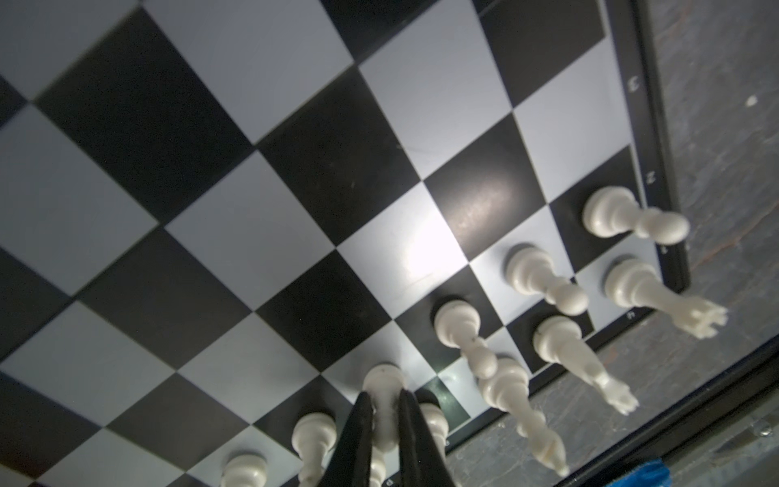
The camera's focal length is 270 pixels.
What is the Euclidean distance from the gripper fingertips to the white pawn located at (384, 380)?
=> 0.8 cm
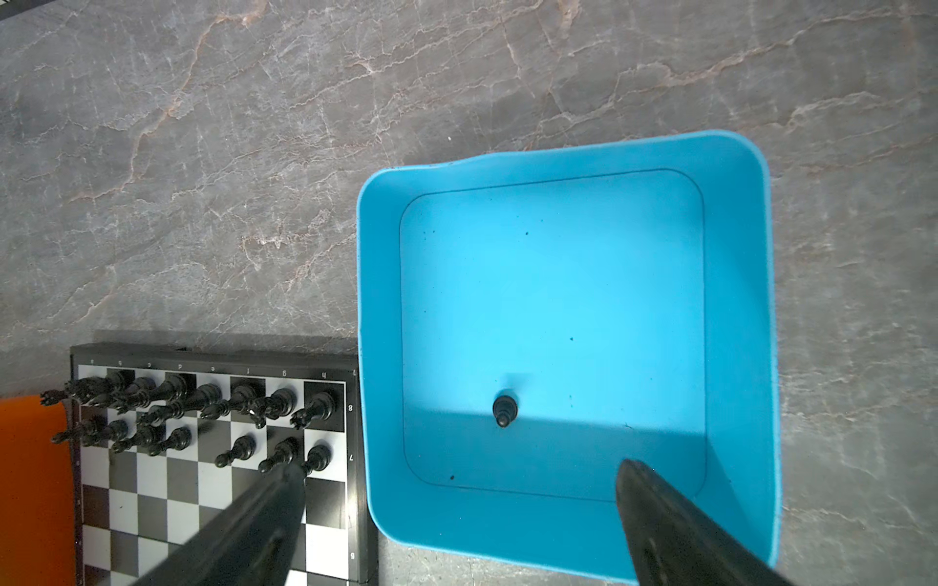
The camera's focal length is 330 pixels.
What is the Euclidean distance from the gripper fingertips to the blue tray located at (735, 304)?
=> 15.1 cm
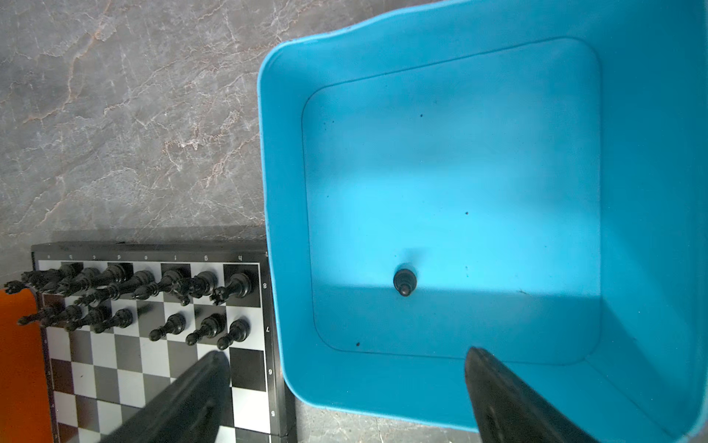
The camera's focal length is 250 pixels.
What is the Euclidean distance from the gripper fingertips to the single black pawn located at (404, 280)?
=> 8.0 cm
